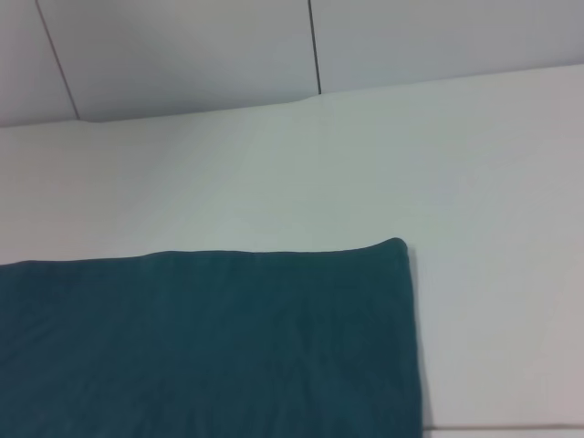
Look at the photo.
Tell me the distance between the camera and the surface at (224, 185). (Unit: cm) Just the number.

61.2

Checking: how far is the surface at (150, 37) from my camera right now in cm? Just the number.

78.4

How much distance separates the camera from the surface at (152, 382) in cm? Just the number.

37.0

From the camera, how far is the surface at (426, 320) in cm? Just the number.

38.4

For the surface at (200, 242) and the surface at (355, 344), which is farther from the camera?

surface at (200, 242)

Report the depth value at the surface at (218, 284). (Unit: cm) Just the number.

45.3

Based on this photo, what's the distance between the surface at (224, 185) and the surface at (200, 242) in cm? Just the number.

11.3

